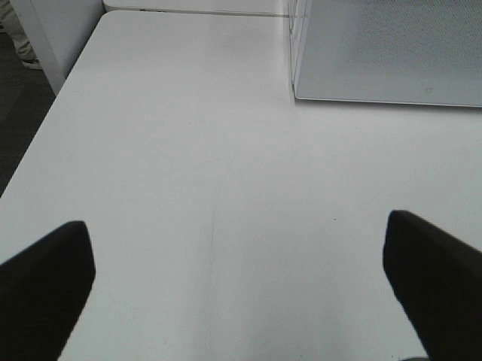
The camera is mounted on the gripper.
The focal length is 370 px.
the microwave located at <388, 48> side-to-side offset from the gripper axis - 18.7 centimeters right.
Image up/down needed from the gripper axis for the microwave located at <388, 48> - Up.
